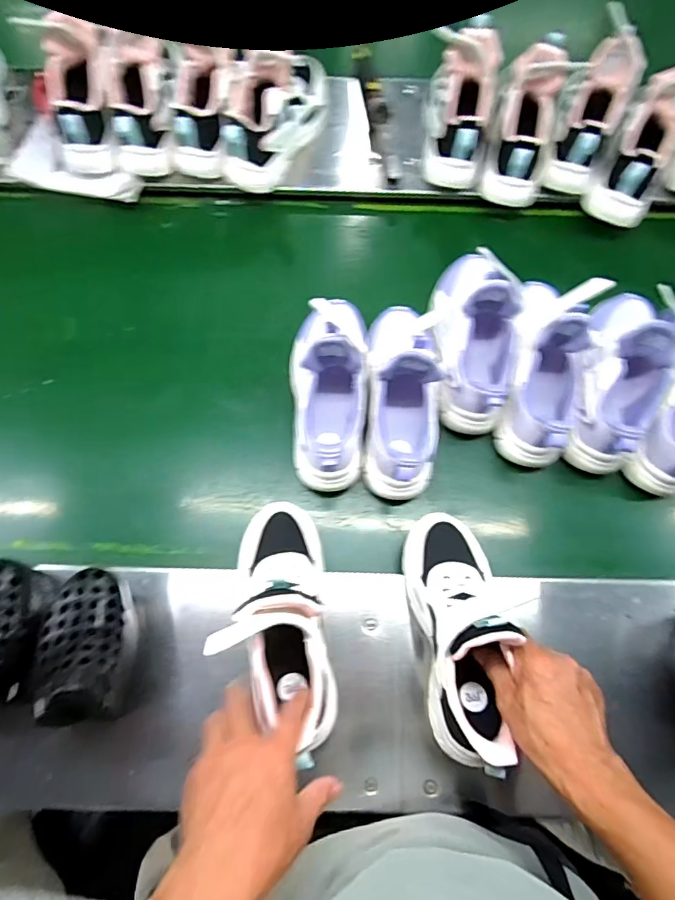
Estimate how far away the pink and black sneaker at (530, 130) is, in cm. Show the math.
Opposite edges: (553, 32), (504, 207)
True size across the view ~ 25.4 cm
Size in pixels = sqrt((553 - 504)**2 + (207 - 32)**2) = 182 px
Focal length ~ 490 px
Depth = focal length * true size / size in pixels = 490 * 25.4 / 182 = 68.4 cm
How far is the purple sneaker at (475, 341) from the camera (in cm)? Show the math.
Opposite edges: (484, 247), (456, 433)
True size across the view ~ 23.2 cm
Size in pixels = sqrt((484 - 456)**2 + (433 - 247)**2) = 188 px
Depth = focal length * true size / size in pixels = 490 * 23.2 / 188 = 60.5 cm
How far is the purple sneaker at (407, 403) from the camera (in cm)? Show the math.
Opposite edges: (406, 307), (400, 501)
True size across the view ~ 23.3 cm
Size in pixels = sqrt((406 - 400)**2 + (501 - 307)**2) = 194 px
Depth = focal length * true size / size in pixels = 490 * 23.3 / 194 = 58.9 cm
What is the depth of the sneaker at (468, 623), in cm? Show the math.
Opposite edges: (459, 520), (503, 778)
True size across the view ~ 25.7 cm
Size in pixels = sqrt((503 - 459)**2 + (778 - 520)**2) = 262 px
Depth = focal length * true size / size in pixels = 490 * 25.7 / 262 = 48.1 cm
